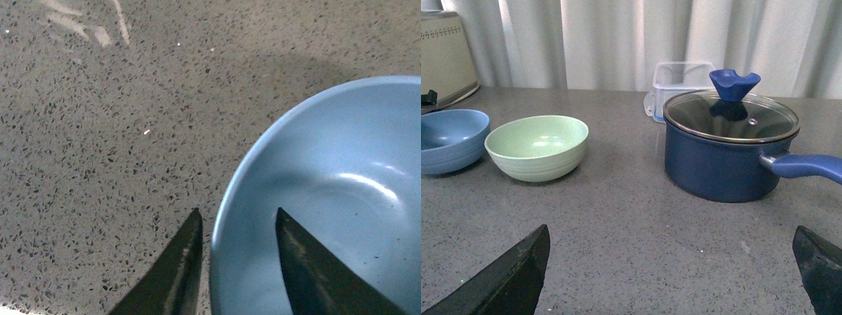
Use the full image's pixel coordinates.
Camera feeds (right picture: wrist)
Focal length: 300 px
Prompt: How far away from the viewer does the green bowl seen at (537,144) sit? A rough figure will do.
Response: 46 cm

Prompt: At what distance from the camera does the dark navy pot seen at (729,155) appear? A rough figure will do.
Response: 33 cm

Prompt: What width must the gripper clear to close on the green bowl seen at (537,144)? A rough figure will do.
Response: 12 cm

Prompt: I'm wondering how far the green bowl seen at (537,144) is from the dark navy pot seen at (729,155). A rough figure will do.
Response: 29 cm

